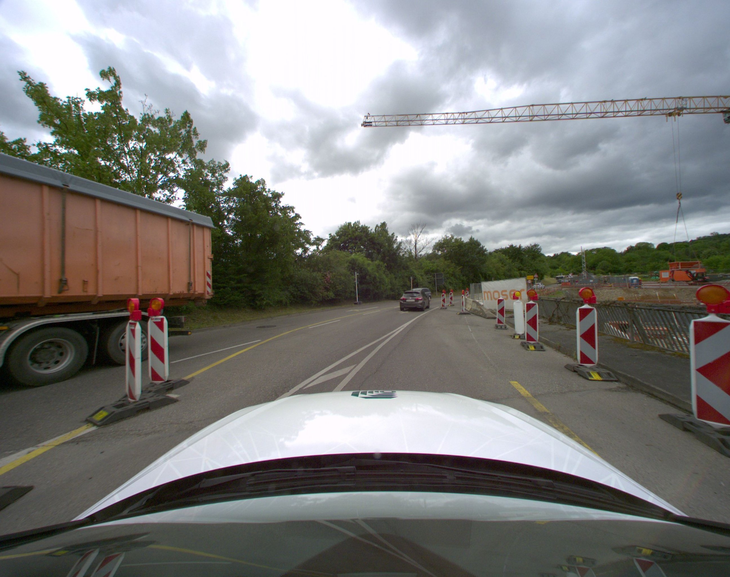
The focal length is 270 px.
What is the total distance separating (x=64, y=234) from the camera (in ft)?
16.6

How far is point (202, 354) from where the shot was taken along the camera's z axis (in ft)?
22.2

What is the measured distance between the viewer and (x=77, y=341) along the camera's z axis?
530 cm

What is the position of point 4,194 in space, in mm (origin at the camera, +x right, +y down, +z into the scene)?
(-5899, -1469, 4402)

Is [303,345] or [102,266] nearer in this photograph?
[102,266]

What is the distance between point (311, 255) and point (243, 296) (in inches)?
507

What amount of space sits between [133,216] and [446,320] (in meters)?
12.4

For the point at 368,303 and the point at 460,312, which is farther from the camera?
the point at 368,303

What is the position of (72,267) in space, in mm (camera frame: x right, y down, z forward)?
(-5628, -355, 5170)

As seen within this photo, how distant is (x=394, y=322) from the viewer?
13304 millimetres

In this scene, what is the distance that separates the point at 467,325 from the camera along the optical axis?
11.7 meters

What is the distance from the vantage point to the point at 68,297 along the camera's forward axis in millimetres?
5187

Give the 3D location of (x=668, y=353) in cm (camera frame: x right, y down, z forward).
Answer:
(571, 126, 523)

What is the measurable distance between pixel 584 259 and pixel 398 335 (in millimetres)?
68174

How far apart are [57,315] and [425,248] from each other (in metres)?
49.2

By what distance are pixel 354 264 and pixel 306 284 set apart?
701 centimetres

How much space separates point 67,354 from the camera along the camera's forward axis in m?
5.12

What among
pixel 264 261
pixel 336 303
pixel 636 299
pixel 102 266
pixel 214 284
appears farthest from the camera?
pixel 636 299

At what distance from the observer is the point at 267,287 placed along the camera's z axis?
1710 cm

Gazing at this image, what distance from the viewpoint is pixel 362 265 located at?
27.3 m

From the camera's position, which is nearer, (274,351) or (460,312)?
(274,351)

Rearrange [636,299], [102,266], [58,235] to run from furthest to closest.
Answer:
1. [636,299]
2. [102,266]
3. [58,235]

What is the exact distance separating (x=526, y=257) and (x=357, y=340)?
84893 millimetres
